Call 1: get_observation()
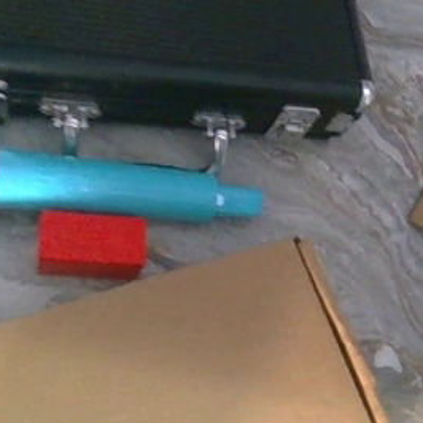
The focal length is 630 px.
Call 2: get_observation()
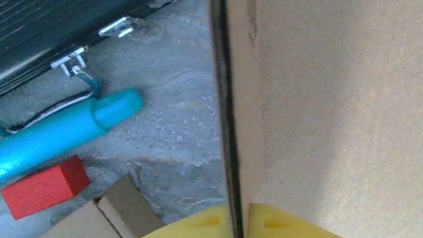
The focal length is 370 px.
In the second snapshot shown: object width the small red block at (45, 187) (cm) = 3.1
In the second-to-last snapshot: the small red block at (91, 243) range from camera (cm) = 35.5
